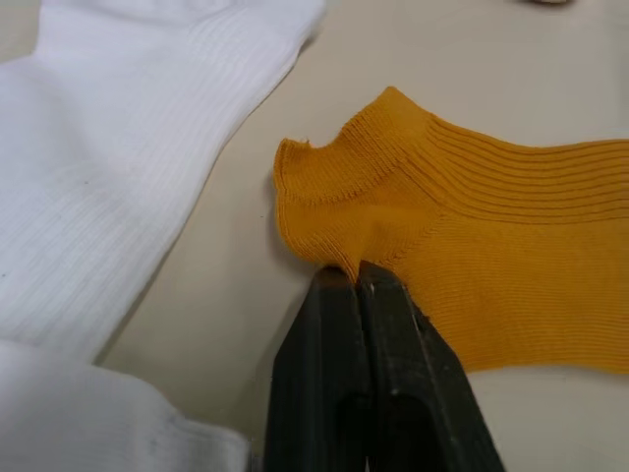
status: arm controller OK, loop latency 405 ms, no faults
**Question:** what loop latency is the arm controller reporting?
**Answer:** 405 ms

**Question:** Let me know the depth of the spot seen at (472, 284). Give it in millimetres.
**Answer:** ~98 mm

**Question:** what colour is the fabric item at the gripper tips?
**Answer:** mustard yellow

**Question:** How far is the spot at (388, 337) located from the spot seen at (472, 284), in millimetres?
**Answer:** ~45 mm

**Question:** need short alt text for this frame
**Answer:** Gripper at a mustard sock, white fabric nearby

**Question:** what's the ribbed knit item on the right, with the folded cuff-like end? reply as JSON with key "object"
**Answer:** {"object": "sock"}

